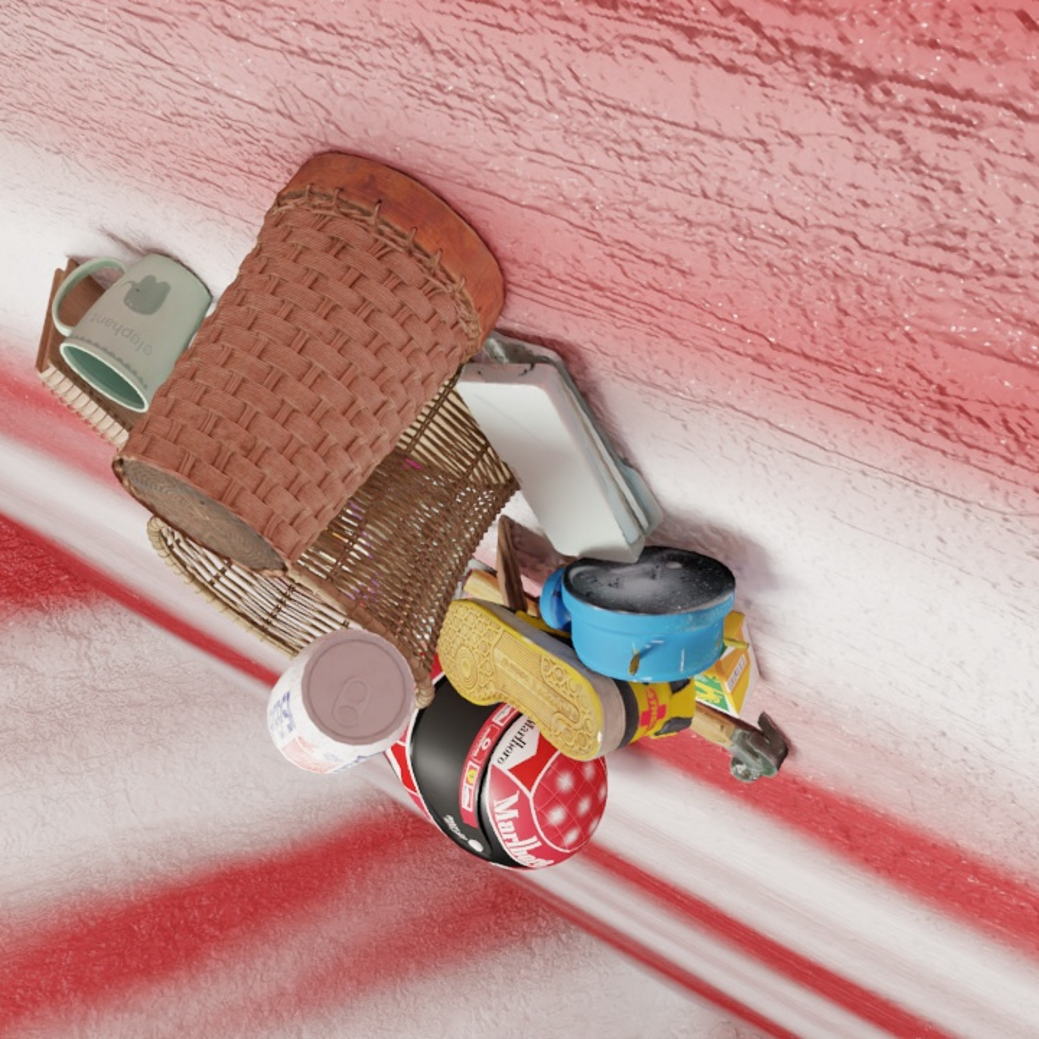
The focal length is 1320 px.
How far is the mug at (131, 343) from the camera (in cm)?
103.4
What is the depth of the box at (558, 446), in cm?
86.7
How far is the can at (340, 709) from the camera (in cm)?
82.7
